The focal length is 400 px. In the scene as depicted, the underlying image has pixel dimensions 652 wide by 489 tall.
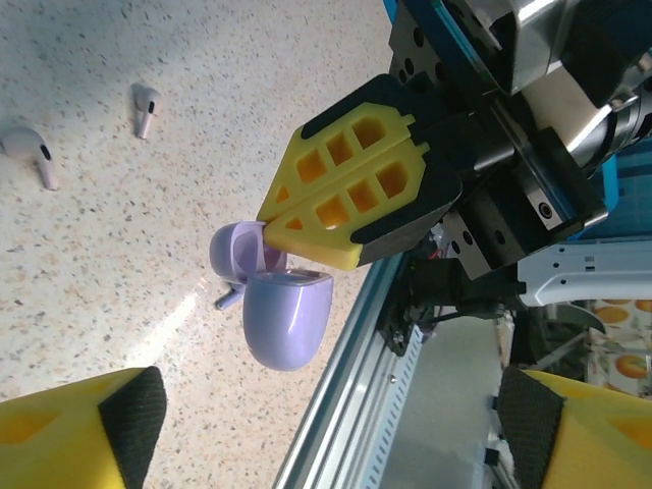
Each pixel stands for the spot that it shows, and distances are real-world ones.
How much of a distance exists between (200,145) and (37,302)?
0.144 metres

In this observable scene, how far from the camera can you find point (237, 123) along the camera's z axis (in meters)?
0.315

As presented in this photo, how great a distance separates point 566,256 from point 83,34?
1.475ft

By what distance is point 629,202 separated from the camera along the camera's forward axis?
680mm

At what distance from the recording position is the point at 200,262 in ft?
0.917

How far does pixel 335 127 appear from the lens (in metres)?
0.139

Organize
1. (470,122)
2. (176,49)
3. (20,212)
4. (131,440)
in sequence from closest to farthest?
(131,440), (470,122), (20,212), (176,49)

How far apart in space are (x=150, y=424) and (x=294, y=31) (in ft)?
1.259

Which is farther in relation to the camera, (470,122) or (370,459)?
(370,459)

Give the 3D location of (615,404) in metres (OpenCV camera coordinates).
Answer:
(0.051, 0.028, 0.069)

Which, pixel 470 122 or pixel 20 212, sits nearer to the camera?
pixel 470 122

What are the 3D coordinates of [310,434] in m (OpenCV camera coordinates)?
(-0.014, 0.173, 0.358)

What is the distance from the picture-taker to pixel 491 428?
0.815 m

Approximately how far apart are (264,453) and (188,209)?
201 millimetres

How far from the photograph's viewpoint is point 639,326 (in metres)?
3.472

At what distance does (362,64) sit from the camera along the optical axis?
0.481m

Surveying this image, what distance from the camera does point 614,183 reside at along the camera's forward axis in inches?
25.89

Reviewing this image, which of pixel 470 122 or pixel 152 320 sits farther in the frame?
pixel 152 320

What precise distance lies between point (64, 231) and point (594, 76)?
23.8 cm

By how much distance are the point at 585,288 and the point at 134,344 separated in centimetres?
40.7

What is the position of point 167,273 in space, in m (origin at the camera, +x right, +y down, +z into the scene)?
(-0.103, 0.019, 0.258)

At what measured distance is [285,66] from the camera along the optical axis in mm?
367

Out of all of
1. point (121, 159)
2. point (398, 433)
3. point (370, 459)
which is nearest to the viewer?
point (121, 159)
